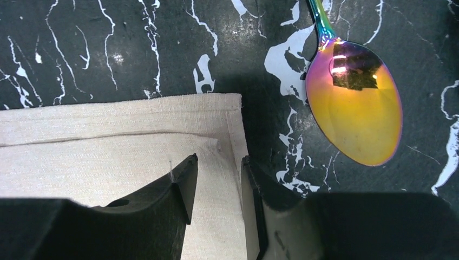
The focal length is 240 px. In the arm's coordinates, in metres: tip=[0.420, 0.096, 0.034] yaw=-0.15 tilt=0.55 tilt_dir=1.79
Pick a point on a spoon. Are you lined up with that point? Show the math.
Spoon: pixel (351, 88)
Spot straight below the gripper: (223, 149)
Error right in the picture ≈ 0.070 m
Error up in the picture ≈ 0.049 m
Picture right, in the arm's axes = (cos(yaw), sin(yaw)) = (cos(-0.15), sin(-0.15)) = (0.989, -0.149)
Picture up, in the arm's axes = (-sin(yaw), cos(yaw)) = (0.149, 0.989)
Move = error right · picture right + error up · picture up = 0.070 · (0.989, -0.149) + 0.049 · (0.149, 0.989) = (0.077, 0.038) m
Target = tip + move = (0.420, 0.096) + (0.077, 0.038) = (0.497, 0.134) m
Length of the move = √(0.077² + 0.038²) = 0.086 m
Lined up (within 0.02 m)? 0.086 ≥ 0.02, so no
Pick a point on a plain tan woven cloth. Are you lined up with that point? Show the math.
Plain tan woven cloth: pixel (85, 151)
Spot straight below the gripper: (223, 149)
Error right in the picture ≈ -0.113 m
Error up in the picture ≈ -0.012 m
Picture right, in the arm's axes = (cos(yaw), sin(yaw)) = (cos(-0.15), sin(-0.15)) = (0.989, -0.149)
Picture up, in the arm's axes = (-sin(yaw), cos(yaw)) = (0.149, 0.989)
Move = error right · picture right + error up · picture up = -0.113 · (0.989, -0.149) + (-0.012) · (0.149, 0.989) = (-0.114, 0.005) m
Target = tip + move = (0.420, 0.096) + (-0.114, 0.005) = (0.306, 0.101) m
Length of the move = √((-0.114)² + 0.005²) = 0.114 m
Lined up (within 0.02 m)? 0.114 ≥ 0.02, so no
